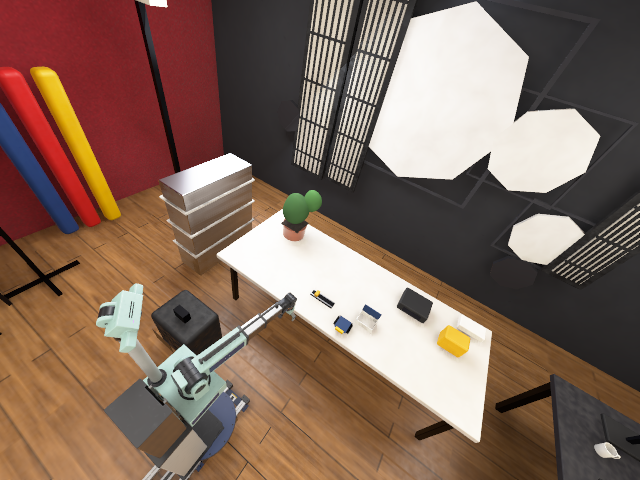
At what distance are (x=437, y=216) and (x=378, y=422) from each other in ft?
7.674

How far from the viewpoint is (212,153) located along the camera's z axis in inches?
180.61

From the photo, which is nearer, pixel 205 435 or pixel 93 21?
pixel 205 435

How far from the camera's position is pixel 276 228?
8.863 feet

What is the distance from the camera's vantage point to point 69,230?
9.902ft

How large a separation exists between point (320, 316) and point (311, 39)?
2.852m

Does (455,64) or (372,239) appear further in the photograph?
(372,239)

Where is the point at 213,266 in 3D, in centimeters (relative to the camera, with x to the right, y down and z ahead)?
(-130.0, 32.4, 311.4)

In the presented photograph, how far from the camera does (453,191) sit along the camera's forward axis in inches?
115.96

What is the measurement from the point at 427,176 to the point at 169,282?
313.6 centimetres

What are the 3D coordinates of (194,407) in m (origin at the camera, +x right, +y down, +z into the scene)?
(-0.642, 0.857, 1.305)

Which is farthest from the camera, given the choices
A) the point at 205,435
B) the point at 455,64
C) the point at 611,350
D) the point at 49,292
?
the point at 611,350

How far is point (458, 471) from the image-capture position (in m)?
2.136

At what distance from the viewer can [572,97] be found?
2.074 metres

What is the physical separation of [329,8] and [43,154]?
10.343 feet

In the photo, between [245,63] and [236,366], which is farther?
[245,63]

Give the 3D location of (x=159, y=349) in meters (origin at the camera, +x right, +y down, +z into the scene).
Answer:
(-1.491, 1.017, 2.368)

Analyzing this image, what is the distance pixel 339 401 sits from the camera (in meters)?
2.340

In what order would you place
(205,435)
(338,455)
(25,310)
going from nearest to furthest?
(205,435) → (338,455) → (25,310)

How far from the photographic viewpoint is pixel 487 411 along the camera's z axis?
2518mm

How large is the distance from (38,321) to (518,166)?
4.668 metres

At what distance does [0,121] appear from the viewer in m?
2.171

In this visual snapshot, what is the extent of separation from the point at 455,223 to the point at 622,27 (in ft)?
6.272
